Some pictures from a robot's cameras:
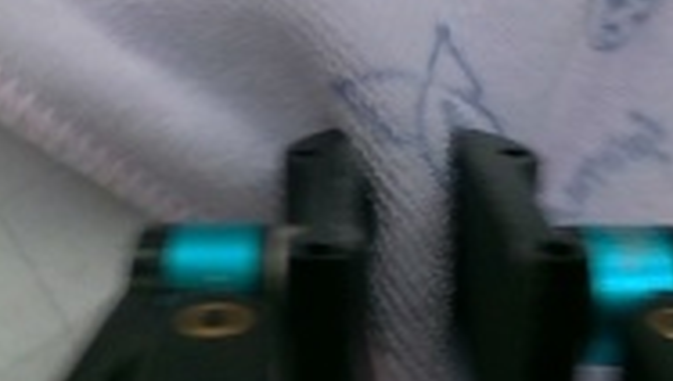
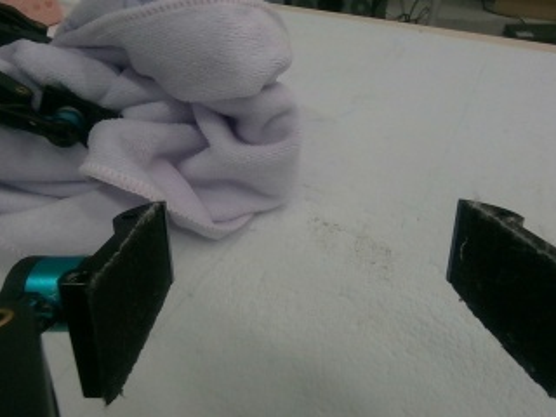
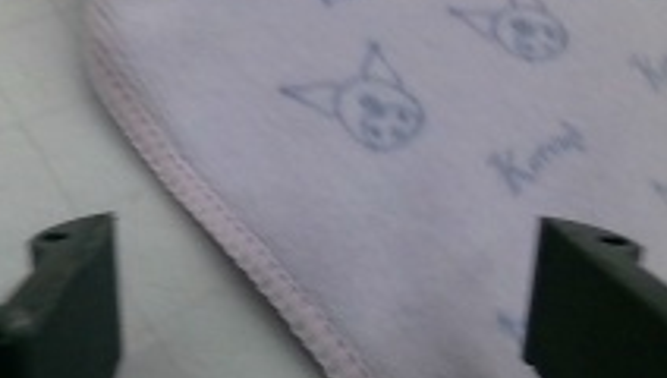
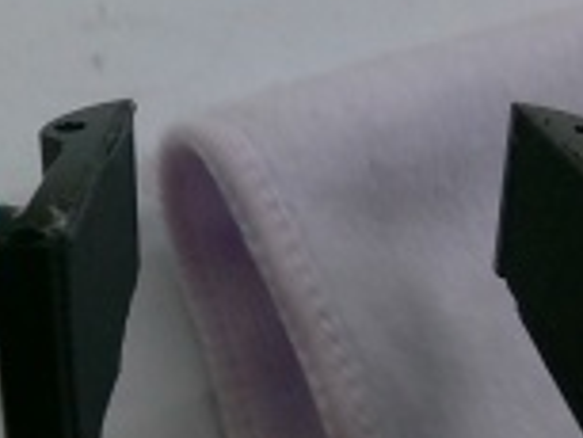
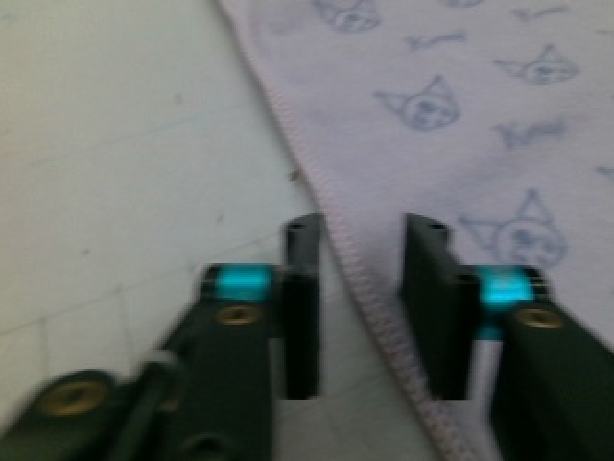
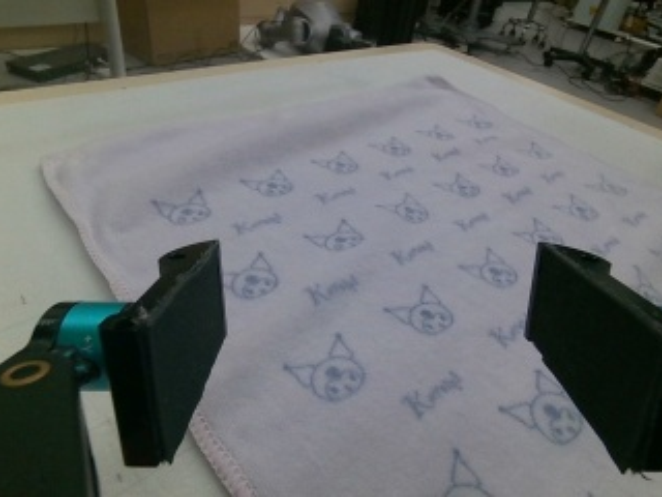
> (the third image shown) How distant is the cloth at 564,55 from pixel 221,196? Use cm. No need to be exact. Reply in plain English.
Looks like 10 cm.
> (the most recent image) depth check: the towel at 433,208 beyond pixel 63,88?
no
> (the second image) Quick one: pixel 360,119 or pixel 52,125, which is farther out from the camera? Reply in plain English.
Pixel 360,119 is farther.
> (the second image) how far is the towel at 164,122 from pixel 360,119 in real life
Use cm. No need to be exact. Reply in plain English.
14 cm
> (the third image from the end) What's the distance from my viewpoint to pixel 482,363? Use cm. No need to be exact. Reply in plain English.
11 cm.
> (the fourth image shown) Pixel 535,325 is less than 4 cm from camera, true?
no
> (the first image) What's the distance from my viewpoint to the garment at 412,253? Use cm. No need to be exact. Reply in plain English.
The garment at 412,253 sits about 9 cm away.
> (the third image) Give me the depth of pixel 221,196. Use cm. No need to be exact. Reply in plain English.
13 cm or so.
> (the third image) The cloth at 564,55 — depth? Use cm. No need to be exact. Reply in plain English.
Roughly 18 cm from the viewpoint.
